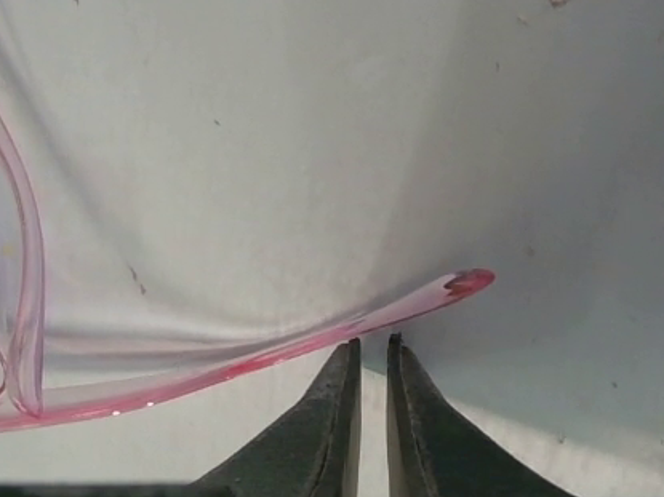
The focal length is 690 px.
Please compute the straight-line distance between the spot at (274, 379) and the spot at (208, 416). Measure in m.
0.024 m
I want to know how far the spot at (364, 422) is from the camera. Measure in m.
0.159 m
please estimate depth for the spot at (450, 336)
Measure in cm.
14.4 cm
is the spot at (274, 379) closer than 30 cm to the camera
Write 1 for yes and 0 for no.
1
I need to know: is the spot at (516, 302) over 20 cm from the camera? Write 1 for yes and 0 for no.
0
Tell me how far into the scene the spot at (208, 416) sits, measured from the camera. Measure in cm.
17.8 cm
